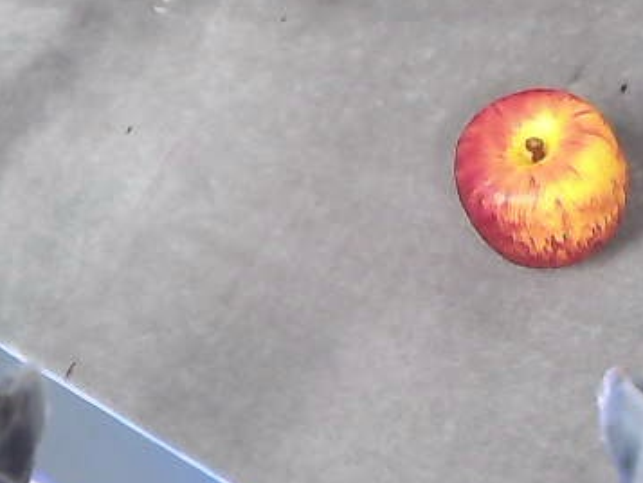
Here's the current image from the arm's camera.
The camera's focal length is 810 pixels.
- axial distance tip to the apple near (541,175): 7.7 in
- the apple near (541,175) lateral offset from jaws: 3.3 in to the right
